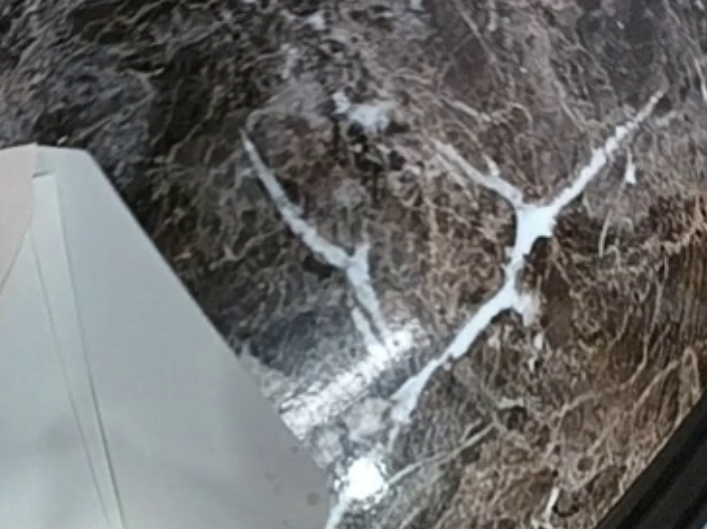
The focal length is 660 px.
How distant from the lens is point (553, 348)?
8.45 inches

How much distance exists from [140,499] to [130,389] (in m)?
0.028

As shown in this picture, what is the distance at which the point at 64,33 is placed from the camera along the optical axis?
0.147 metres

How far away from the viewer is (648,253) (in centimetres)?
24.1

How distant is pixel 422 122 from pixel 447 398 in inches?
3.21

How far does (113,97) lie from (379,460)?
0.121 metres

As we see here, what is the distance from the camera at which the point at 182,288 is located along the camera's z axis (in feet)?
0.521

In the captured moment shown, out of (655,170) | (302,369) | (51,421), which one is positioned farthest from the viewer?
(655,170)

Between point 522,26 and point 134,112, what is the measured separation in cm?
13.7

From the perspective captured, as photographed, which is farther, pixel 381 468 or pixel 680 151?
pixel 680 151

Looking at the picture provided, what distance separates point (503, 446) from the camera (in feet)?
0.668

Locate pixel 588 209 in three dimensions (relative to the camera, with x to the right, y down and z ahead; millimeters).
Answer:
(83, -19, 225)

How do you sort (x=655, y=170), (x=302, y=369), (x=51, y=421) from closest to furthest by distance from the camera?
(x=51, y=421), (x=302, y=369), (x=655, y=170)

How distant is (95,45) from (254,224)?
6.2cm

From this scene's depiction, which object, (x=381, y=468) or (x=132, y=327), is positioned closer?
(x=132, y=327)

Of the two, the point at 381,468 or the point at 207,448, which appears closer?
the point at 207,448

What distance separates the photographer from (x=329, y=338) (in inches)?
6.96

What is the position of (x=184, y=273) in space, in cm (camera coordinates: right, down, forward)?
(-4.1, 0.2, 15.9)

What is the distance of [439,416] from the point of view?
193 mm

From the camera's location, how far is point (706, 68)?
272mm

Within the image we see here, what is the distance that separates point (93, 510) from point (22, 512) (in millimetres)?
18

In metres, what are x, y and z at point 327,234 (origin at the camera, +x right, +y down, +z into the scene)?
(-0.007, -0.008, 0.178)

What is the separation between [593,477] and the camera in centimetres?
22.4
